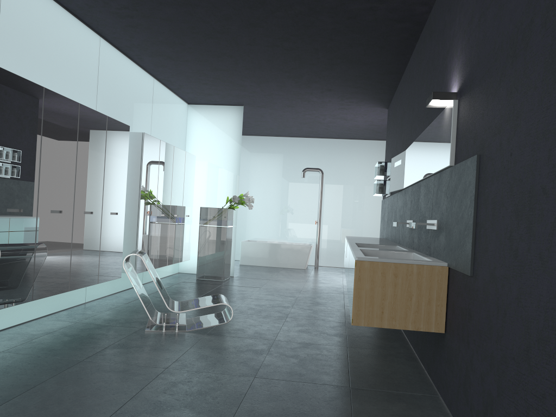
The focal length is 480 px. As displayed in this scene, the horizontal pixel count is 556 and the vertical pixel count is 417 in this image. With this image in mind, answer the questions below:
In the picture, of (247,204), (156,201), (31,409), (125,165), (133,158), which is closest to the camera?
(31,409)

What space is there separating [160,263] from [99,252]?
7.45 ft

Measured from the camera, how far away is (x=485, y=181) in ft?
9.88

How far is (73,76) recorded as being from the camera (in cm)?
618

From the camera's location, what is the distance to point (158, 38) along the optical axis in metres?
6.77

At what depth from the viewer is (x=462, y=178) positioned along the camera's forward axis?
3.50 m

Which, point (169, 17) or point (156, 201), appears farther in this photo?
point (156, 201)

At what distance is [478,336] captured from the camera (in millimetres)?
2969

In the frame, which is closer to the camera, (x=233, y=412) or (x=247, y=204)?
(x=233, y=412)

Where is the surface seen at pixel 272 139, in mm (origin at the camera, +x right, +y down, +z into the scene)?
(-170, -2383, 14389)

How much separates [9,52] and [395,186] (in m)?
5.19

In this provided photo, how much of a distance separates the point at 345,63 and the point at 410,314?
4.72 meters

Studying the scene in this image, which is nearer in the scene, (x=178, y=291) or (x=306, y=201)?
(x=178, y=291)

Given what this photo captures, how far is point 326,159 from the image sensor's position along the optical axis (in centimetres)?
1418

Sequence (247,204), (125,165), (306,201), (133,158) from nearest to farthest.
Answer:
1. (125,165)
2. (133,158)
3. (247,204)
4. (306,201)

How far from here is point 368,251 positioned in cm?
509

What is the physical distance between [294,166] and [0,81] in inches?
410

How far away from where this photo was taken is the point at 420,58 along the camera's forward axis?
6022 millimetres

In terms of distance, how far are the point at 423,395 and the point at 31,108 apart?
451 centimetres

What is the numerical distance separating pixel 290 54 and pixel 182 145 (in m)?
4.17

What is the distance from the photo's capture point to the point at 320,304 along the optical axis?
776 centimetres

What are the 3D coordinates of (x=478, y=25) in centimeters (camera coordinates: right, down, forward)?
(141, -137, 340)

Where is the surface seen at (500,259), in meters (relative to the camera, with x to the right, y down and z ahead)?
(1.23, 0.22, 2.66)
